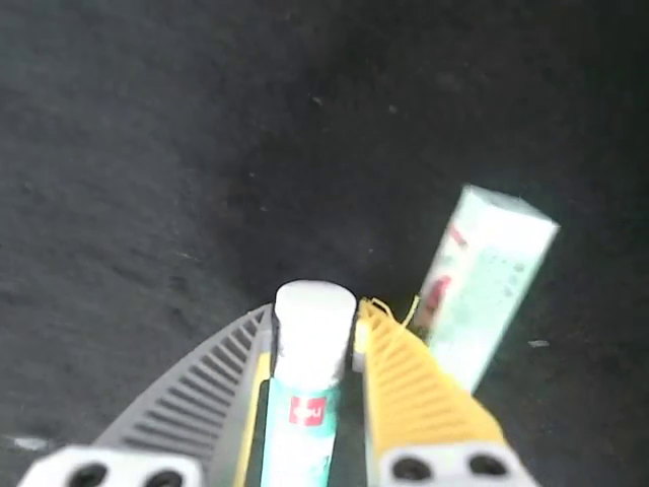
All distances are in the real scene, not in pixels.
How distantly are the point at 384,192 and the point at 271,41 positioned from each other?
0.043m

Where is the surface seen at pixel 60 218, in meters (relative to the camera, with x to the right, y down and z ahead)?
(-0.064, -0.005, 0.117)

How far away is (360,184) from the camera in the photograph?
113mm

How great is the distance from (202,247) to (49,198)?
0.039m

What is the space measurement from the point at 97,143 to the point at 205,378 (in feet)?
0.198

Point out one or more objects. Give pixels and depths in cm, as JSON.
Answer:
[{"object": "white-capped stick", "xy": [304, 406], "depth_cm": 11.4}, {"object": "mint-green box", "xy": [485, 284], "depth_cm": 10.7}]

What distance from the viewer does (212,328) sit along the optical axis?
5.12 inches

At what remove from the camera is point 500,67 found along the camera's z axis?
0.334ft

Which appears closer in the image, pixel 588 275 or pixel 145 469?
pixel 145 469

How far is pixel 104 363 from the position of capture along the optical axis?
0.135m

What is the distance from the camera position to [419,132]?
4.24 inches

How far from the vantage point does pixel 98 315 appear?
12.9 cm

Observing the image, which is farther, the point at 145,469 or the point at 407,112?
the point at 407,112

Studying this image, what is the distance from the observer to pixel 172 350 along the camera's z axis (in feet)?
0.437

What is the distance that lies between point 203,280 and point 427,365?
0.202 ft

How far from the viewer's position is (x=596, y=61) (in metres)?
0.101

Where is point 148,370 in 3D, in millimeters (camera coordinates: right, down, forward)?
(-48, 39, 136)
